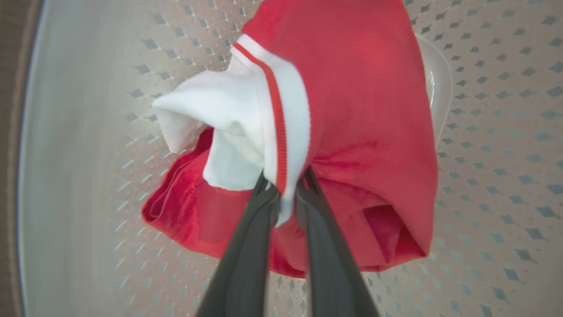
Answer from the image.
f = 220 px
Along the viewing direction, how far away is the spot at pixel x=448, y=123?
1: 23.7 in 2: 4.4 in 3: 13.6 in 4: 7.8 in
4

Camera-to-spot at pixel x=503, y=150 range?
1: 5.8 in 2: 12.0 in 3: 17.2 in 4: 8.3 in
1

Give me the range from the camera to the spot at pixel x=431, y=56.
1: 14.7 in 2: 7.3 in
2

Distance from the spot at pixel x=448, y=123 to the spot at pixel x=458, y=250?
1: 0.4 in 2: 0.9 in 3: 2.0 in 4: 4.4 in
4

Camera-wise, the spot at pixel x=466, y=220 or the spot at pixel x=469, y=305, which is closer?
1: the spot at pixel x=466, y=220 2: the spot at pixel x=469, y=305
2

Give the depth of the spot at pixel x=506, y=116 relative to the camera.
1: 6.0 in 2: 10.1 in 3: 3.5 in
1

